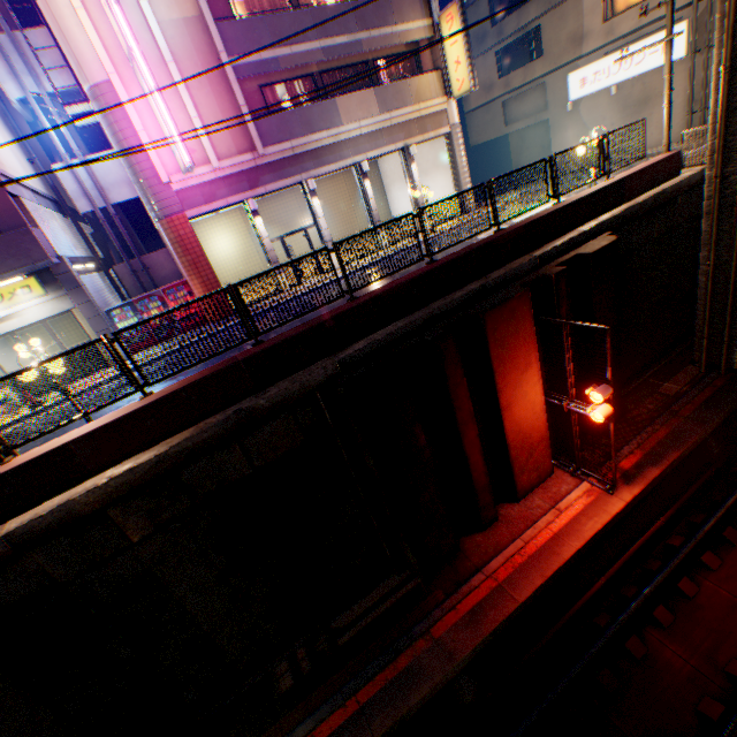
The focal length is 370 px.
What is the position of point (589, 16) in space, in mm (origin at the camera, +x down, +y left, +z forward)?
(-19586, -12277, 20516)

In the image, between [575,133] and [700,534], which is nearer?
[700,534]

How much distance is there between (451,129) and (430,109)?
163 cm

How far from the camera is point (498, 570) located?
918cm

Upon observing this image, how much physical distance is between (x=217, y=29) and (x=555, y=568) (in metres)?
20.6

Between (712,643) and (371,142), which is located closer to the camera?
(712,643)

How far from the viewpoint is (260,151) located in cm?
1530

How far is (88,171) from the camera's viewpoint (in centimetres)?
1662

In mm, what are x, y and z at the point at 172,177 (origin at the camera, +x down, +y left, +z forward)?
(-7374, 7597, 14258)

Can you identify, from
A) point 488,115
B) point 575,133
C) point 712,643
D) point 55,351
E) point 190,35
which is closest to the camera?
point 712,643

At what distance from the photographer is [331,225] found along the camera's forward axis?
25281 millimetres

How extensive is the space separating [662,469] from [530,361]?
5098 millimetres

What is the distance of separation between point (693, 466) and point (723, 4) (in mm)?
11997

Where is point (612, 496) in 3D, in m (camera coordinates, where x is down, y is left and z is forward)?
(3.46, -6.57, 9.94)

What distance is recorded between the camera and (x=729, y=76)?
930cm

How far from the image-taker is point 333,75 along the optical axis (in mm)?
17531

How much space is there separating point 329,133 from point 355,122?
140 cm

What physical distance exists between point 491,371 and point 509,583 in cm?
510

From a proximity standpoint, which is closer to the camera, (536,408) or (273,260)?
(536,408)

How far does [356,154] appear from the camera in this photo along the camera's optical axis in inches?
689

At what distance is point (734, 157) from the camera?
10.1 meters

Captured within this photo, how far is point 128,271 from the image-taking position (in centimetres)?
1859

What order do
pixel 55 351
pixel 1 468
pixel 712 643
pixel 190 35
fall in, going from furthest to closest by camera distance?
pixel 55 351 → pixel 190 35 → pixel 712 643 → pixel 1 468
